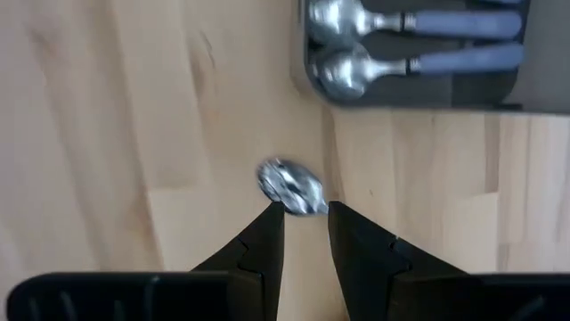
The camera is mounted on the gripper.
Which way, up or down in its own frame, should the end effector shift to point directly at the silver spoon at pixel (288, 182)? down
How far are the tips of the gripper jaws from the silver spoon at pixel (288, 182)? 100 mm
